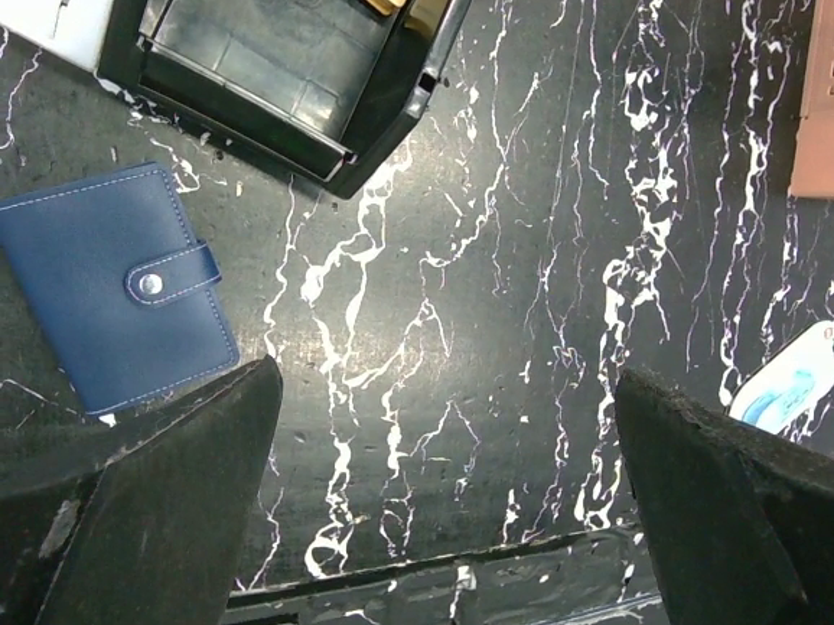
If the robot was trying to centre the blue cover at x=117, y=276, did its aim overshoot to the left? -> no
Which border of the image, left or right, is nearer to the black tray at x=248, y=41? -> left
